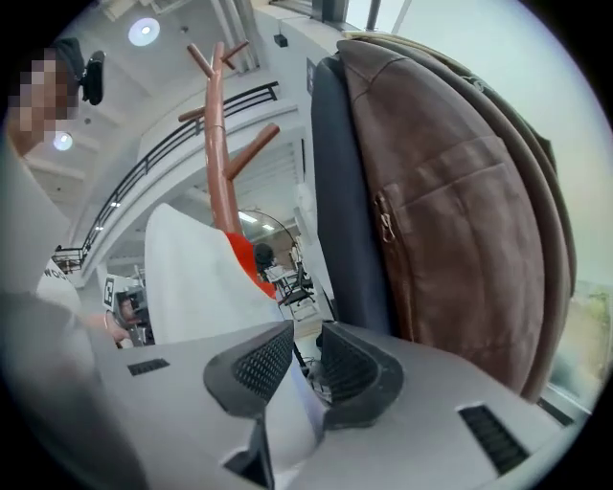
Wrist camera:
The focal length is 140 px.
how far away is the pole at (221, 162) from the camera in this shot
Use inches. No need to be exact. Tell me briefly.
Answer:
6 in or so.
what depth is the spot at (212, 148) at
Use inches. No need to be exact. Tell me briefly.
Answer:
Close to 6 in.
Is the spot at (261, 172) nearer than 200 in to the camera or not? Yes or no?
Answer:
yes
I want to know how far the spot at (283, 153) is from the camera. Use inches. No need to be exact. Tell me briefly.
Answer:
88 in or so.
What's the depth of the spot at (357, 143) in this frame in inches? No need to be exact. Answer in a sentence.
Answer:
The spot at (357, 143) sits about 5 in away.
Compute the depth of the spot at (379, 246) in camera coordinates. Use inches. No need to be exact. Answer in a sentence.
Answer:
It's 5 in away.
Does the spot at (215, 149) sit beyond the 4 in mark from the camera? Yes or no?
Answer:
yes
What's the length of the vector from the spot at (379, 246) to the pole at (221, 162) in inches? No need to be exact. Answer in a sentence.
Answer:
I get 9 in.
